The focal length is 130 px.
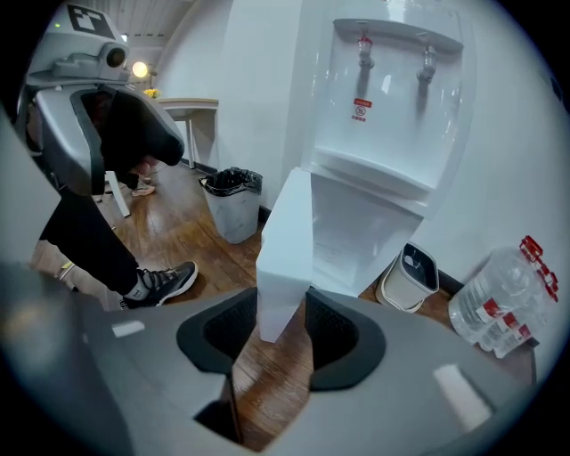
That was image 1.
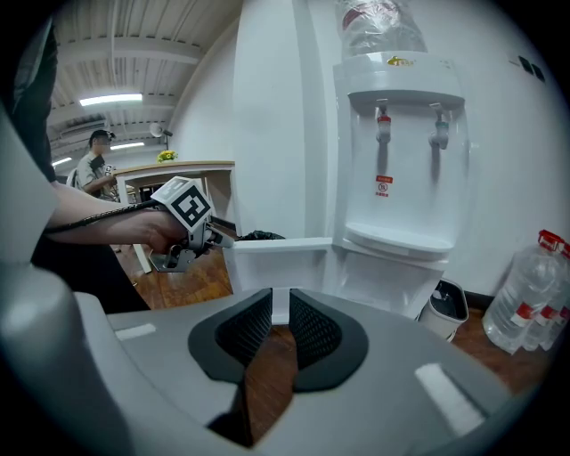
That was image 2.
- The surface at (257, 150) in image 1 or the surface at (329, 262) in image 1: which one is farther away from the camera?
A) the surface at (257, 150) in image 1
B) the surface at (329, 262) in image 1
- A
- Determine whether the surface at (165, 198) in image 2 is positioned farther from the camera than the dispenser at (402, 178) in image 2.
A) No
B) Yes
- A
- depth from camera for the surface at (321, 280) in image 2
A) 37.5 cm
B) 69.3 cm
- A
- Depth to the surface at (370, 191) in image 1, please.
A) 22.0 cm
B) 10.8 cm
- A
